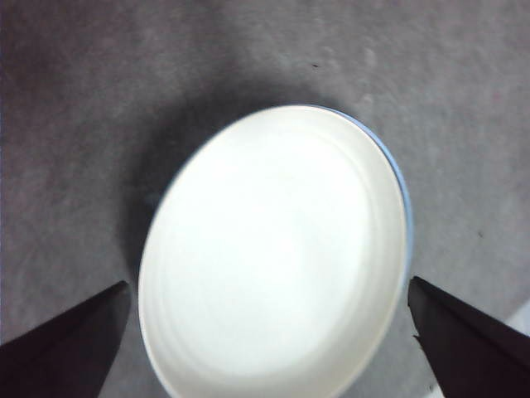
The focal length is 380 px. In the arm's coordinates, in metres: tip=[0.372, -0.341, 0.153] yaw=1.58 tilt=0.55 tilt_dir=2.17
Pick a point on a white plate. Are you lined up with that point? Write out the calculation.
White plate: at (277, 252)
Spot straight below the gripper: (187, 240)
Offset right in the image ≈ 0.064 m
Offset up in the image ≈ -0.015 m
Image right, in the arm's axes = (cos(yaw), sin(yaw)) = (cos(1.58), sin(1.58)) = (-0.009, 1.000)
Image up, in the arm's axes = (-sin(yaw), cos(yaw)) = (-1.000, -0.009)
Move = offset right · image right + offset up · image up = 0.064 · (-0.009, 1.000) + (-0.015) · (-1.000, -0.009) = (0.014, 0.064) m
Goal = tip + move = (0.372, -0.341) + (0.014, 0.064) = (0.386, -0.277) m
Length of the move = √(0.014² + 0.064²) = 0.066 m
Lined up (within 0.02 m)? 0.066 ≥ 0.02, so no
